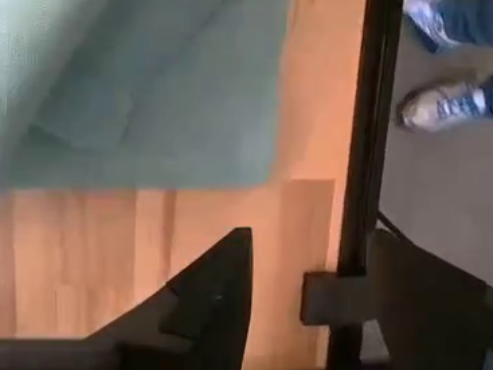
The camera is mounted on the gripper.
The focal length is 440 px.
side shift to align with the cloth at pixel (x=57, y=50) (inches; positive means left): 3.0
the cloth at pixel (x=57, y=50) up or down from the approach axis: up
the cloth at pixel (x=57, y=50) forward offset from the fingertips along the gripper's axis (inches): 1.7
